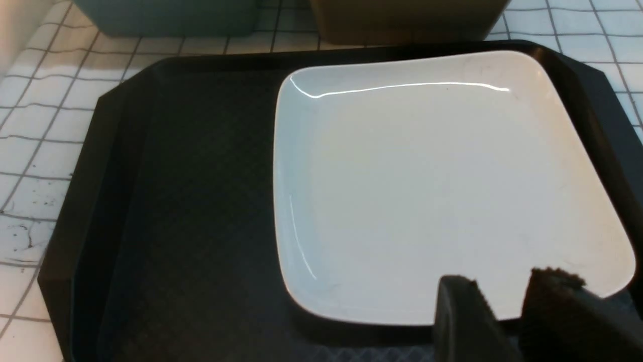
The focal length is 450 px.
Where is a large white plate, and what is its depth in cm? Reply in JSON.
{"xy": [427, 186], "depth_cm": 37.5}
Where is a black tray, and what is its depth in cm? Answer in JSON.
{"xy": [176, 211], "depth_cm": 36.9}
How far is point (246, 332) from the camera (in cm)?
31.1
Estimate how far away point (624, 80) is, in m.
0.45
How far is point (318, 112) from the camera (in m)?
0.42
